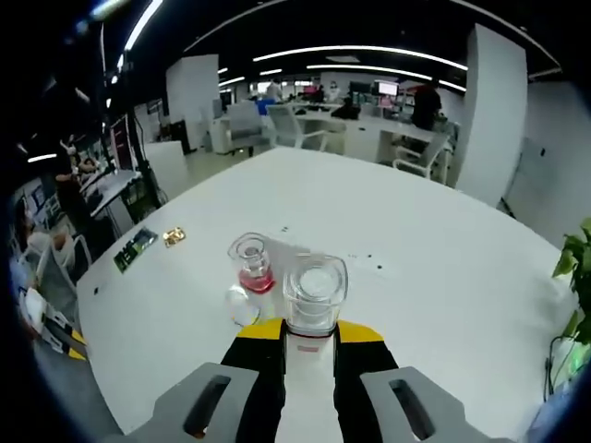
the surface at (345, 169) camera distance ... 74.9 cm
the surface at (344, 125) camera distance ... 196.6 cm
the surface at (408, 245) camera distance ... 40.9 cm
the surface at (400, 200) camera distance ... 56.7 cm
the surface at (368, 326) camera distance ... 27.1 cm
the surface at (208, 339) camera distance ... 24.5 cm
